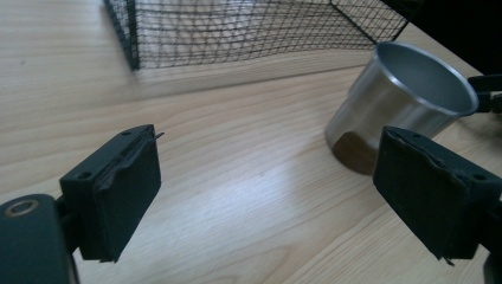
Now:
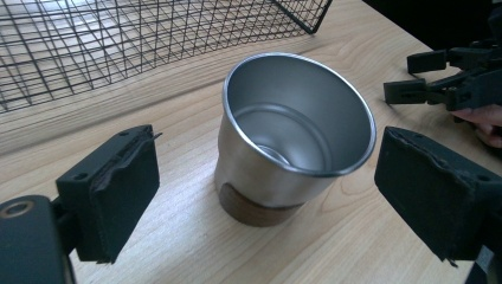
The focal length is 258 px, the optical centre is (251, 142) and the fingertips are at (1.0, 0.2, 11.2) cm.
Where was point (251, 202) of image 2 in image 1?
[369, 146]
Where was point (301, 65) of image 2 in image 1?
[411, 54]
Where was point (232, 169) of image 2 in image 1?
[365, 115]
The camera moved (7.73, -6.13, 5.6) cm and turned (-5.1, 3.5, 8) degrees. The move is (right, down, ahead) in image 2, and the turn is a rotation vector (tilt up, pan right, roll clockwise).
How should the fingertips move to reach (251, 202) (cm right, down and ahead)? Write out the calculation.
Match in image 1: (369, 146)
Lens distortion: small
With the camera's turn undone = (369, 146) rotated by (5.1, -3.5, -8) degrees = (349, 108)
Disparity in x = 349 - 251 = 98 px
Pixels from centre = 349 - 251 = 98 px
Depth = (focal length × move right - pixels from centre × move ahead) / disparity = (258 × 7.73 - 98 × 5.6) / 98 = (1994.34 - 548.8) / 98 = 1445.54 / 98 = 14.8 cm
Right of the camera = (x - centre x) × depth / focal length = (251 - 251) × 14.8 / 258 = 0.0 cm
Down from the camera = (y - centre y) × depth / focal length = (202 - 142) × 14.8 / 258 = 3.4 cm
Offset = (right, down, depth) - fingertips = (0.0, 3.4, 14.8) - (1.0, 0.2, 11.2) = (-1.0, 3.2, 3.6) cm
Between the fingers? no
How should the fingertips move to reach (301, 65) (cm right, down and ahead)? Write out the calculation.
Match in image 1: (411, 54)
Lens distortion: small
With the camera's turn undone = (411, 54) rotated by (5.1, -3.5, -8) degrees = (380, 10)
Disparity in x = 380 - 301 = 79 px
Pixels from centre = 380 - 251 = 129 px
Depth = (focal length × move right - pixels from centre × move ahead) / disparity = (258 × 7.73 - 129 × 5.6) / 79 = (1994.34 - 722.4) / 79 = 1271.94 / 79 = 16.1 cm
Right of the camera = (x - centre x) × depth / focal length = (301 - 251) × 16.1 / 258 = 3.1 cm
Down from the camera = (y - centre y) × depth / focal length = (65 - 142) × 16.1 / 258 = -4.8 cm
Offset = (right, down, depth) - fingertips = (3.1, -4.8, 16.1) - (1.0, 0.2, 11.2) = (2.1, -5.0, 4.9) cm
Between the fingers? no
